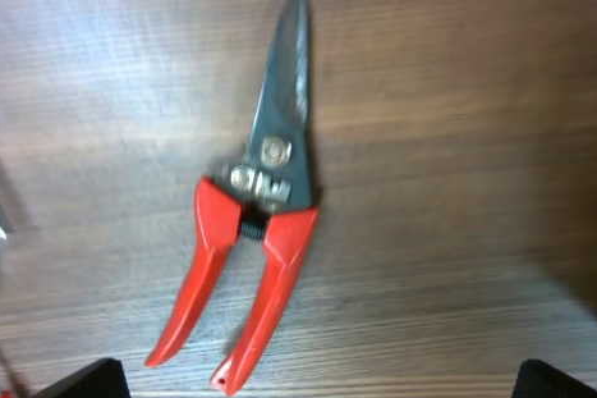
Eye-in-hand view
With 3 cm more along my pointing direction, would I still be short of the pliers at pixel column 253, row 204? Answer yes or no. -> yes
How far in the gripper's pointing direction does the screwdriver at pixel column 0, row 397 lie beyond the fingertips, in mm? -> 82 mm
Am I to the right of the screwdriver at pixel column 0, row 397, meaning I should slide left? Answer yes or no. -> yes
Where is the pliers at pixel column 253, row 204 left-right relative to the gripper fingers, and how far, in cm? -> 2.8 cm to the left
